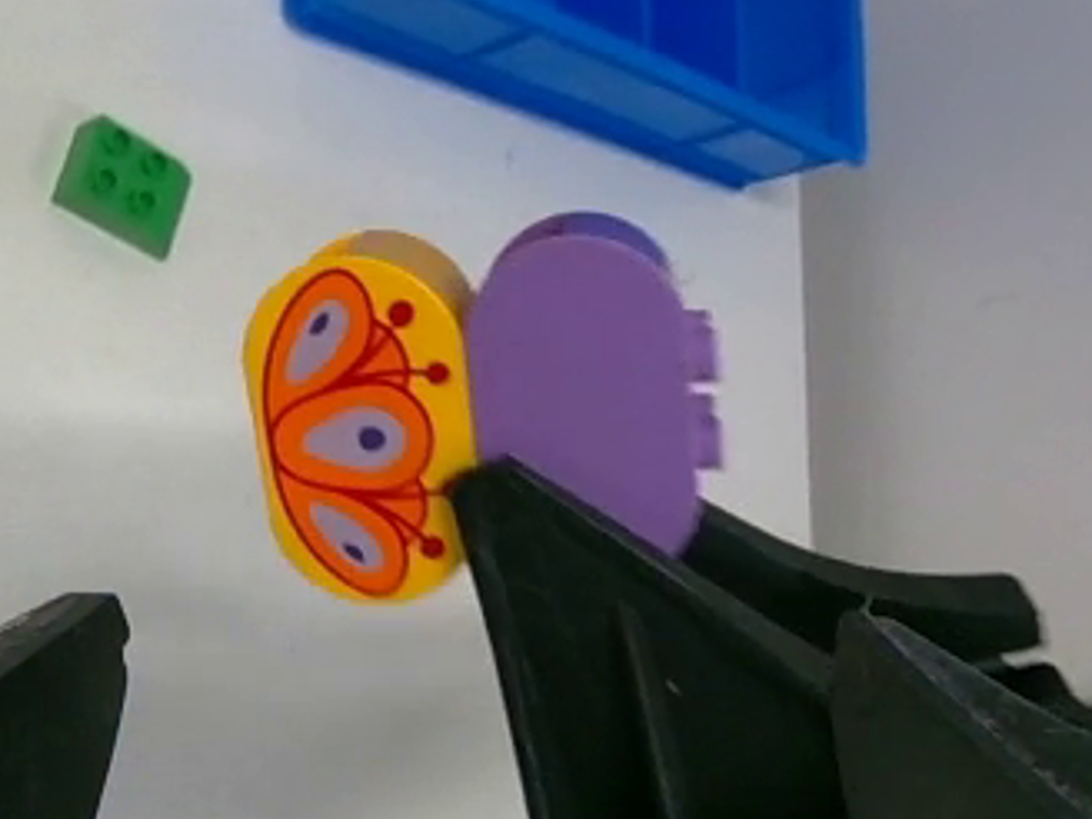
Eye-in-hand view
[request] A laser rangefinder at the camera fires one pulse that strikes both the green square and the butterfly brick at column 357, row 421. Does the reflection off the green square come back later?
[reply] Yes.
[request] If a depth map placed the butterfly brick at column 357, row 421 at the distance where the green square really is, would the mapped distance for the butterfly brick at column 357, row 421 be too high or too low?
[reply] Too high.
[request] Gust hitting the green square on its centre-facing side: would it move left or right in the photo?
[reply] Left.
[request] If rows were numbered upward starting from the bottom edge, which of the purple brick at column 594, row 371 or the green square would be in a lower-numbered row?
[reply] The purple brick.
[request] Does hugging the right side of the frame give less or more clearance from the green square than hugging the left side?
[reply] More.
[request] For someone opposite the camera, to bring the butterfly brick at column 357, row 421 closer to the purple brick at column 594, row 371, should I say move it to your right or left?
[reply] Left.
